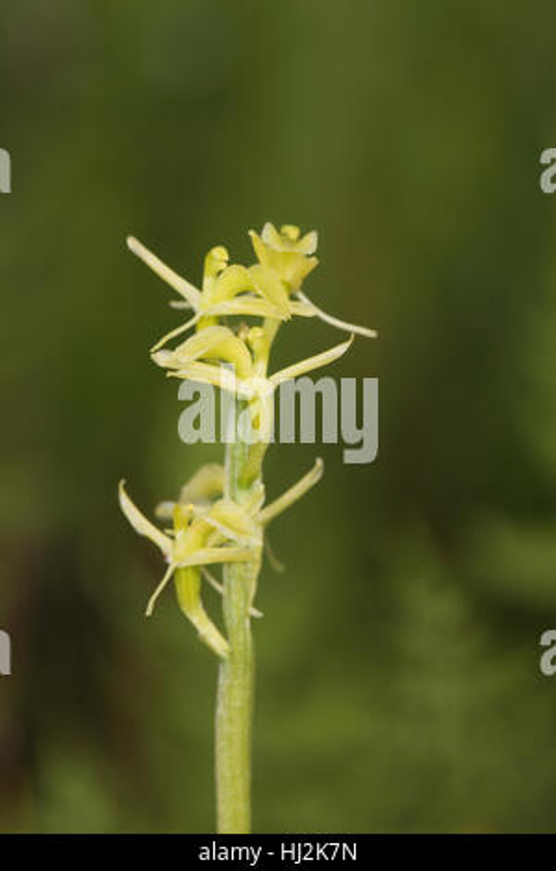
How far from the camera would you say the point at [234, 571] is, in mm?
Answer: 121 mm
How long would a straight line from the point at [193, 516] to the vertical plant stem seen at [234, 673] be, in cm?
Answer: 1.1 cm
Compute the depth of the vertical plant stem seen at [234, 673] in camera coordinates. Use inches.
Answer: 4.7 in
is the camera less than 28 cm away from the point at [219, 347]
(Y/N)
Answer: Y
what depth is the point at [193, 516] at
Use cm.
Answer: 12.3 cm
